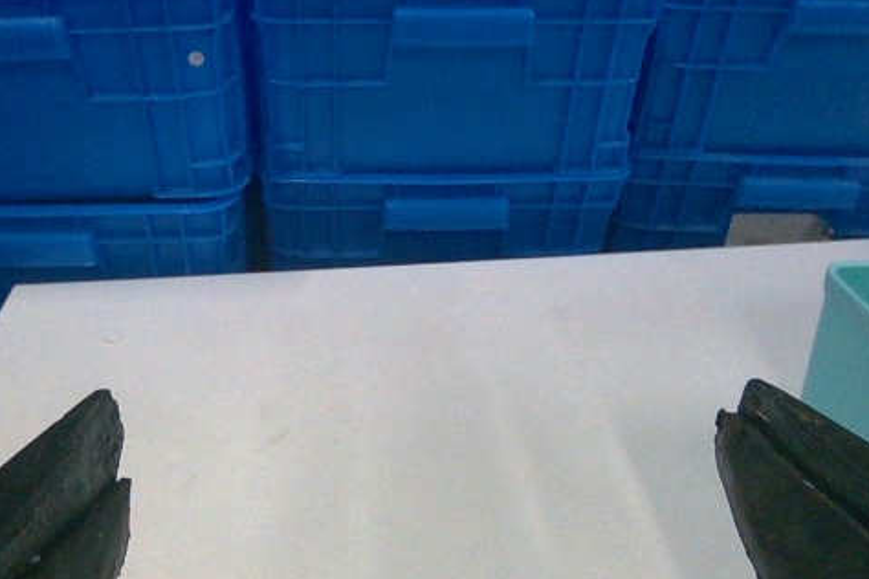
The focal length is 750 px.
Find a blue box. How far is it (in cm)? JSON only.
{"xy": [448, 68], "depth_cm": 56.2}
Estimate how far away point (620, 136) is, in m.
0.610
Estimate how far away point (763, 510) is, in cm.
9.5
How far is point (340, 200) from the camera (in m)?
0.615
